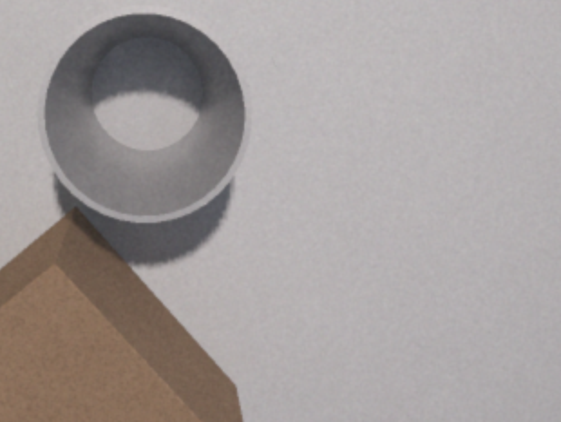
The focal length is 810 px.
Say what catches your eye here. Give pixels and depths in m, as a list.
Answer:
- box [75, 408]: 0.356 m

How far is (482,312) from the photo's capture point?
19.04 inches

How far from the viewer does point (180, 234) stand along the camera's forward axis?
1.460 feet

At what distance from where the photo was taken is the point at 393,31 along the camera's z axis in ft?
1.424

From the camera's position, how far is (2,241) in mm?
431

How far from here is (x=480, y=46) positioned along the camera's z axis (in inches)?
17.44

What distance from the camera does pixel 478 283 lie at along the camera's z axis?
1.569ft

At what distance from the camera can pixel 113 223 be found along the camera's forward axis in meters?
0.438
